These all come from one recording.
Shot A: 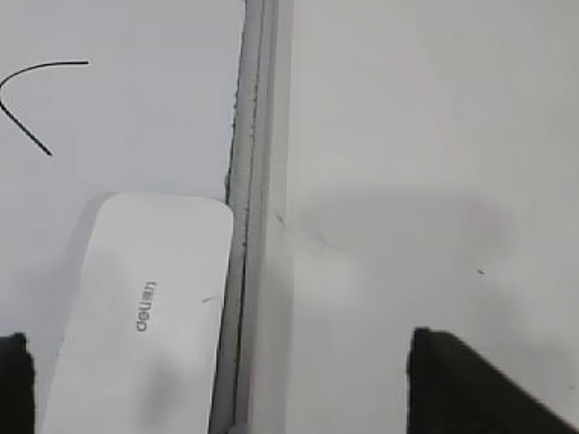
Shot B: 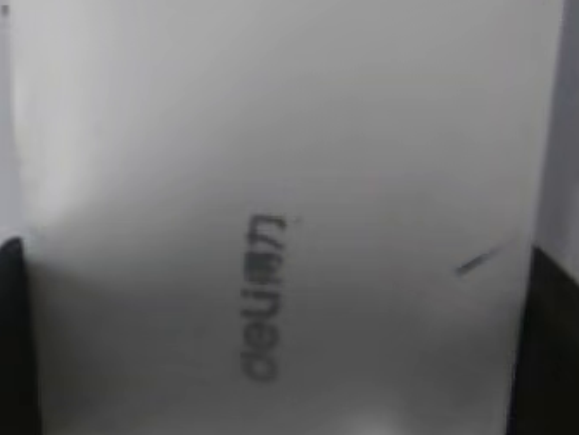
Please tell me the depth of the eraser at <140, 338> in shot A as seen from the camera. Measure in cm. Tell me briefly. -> 28.6 cm, roughly.
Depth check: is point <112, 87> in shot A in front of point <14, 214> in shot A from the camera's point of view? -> Nope.
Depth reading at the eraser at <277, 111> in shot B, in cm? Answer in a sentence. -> The camera is 9.2 cm from the eraser at <277, 111> in shot B.
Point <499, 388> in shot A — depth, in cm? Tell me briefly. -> Maybe 9.9 cm.
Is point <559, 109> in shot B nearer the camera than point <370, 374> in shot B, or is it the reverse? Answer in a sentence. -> Point <370, 374> in shot B is in front.
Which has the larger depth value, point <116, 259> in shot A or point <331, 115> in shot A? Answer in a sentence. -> Point <331, 115> in shot A is farther.
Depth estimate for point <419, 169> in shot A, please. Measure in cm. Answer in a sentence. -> It's roughly 40.3 cm from the lens.
